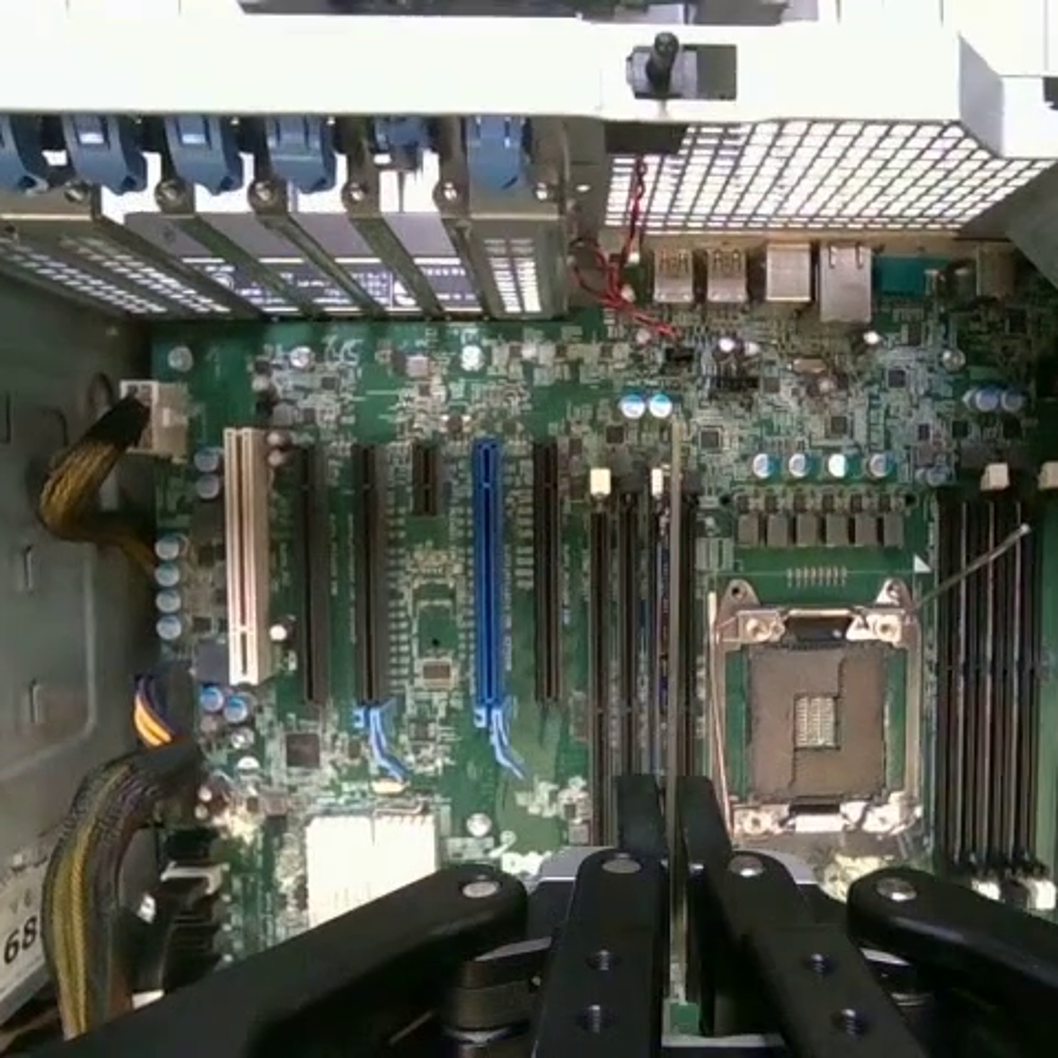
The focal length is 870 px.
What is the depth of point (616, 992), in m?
0.079
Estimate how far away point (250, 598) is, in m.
0.288
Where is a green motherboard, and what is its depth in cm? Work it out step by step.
Location: (499, 494)
Edges: (163, 644), (955, 569)
Apparent span = √((955 − 163)² + (644 − 569)²) = 796 px
True span ≈ 28.0 cm
Depth = focal length × true span / apparent span = 870 × 28.0 / 796 = 30.6 cm
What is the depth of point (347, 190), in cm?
19.0
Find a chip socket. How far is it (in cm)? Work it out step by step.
Location: (816, 699)
Edges: (817, 650), (823, 798)
Apparent span = √((823 − 817)² + (798 − 650)²) = 148 px
True span ≈ 5.4 cm
Depth = focal length × true span / apparent span = 870 × 5.4 / 148 = 31.7 cm
